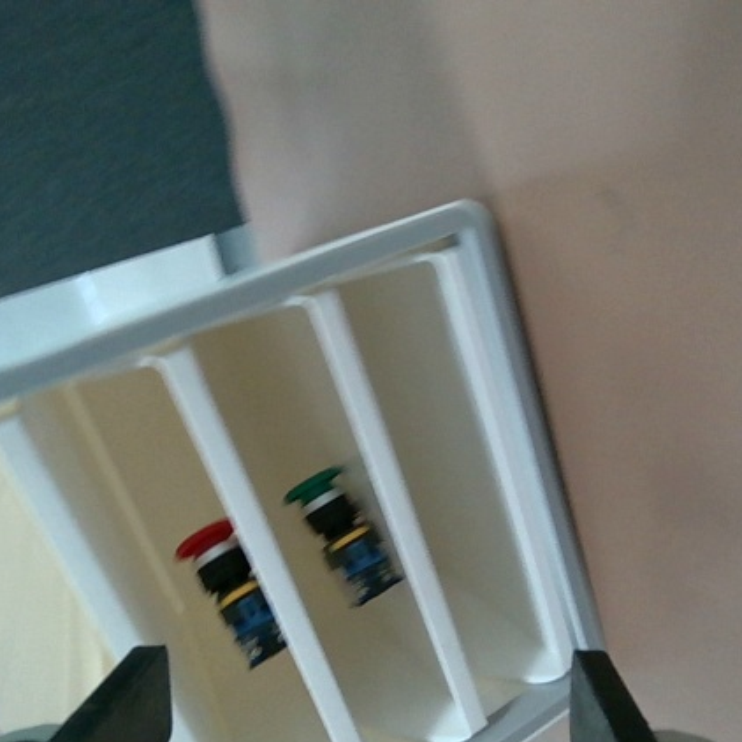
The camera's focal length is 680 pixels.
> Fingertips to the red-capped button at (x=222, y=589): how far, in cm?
The straight-line distance between the gripper tips and the red-capped button at (x=222, y=589) is 21.7 centimeters.
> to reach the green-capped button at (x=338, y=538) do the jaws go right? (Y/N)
N
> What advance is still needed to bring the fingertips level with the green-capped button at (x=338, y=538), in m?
Moving straight along its axis, the tool tip reaches the level of the green-capped button at (x=338, y=538) after 0.225 meters.
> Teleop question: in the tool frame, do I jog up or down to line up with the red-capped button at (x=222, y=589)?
In the gripper's own frame, the vertical direction toward the red-capped button at (x=222, y=589) is down.
